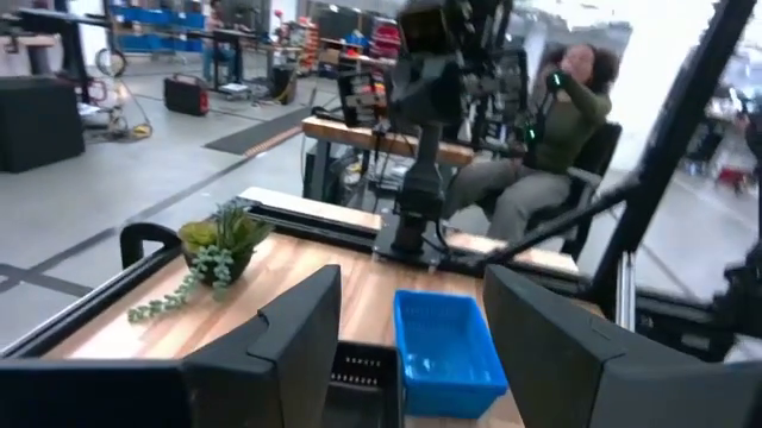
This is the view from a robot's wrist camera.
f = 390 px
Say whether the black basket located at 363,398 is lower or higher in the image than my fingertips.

Lower.

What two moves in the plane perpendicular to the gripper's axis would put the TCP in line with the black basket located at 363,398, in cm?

Left: 3.4 centimetres / down: 28.5 centimetres.

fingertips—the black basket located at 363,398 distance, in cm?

About 37.5 centimetres.

